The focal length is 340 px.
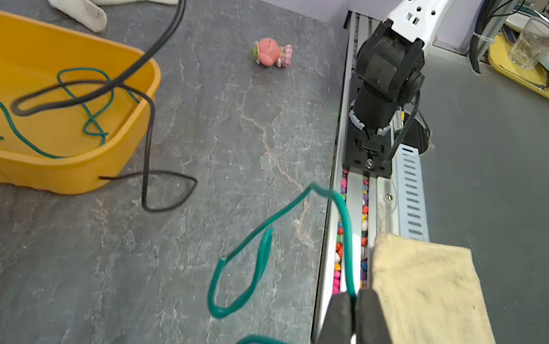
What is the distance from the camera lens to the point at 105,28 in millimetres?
532

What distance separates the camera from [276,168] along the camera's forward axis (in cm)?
43.7

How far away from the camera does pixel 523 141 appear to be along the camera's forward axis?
53.8cm

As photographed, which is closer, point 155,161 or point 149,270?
point 149,270

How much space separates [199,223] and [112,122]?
0.527 feet

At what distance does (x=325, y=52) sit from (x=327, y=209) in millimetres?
303

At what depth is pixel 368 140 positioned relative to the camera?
46.6 centimetres

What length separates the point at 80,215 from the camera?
0.376 meters

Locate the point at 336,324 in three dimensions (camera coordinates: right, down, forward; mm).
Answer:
(15, 32, 82)

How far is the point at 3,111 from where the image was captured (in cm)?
42.6

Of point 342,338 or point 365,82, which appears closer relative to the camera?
point 342,338

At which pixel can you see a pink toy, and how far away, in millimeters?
[271, 53], 518 millimeters

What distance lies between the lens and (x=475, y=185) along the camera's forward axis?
0.464 meters

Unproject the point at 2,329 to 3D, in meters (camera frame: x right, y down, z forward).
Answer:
(-0.197, 0.106, 0.322)

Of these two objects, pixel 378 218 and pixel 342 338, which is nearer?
pixel 342 338

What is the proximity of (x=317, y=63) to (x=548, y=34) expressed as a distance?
561 millimetres

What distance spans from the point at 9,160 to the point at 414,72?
400 mm

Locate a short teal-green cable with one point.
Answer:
[346, 241]

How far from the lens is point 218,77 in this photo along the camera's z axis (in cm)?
51.3
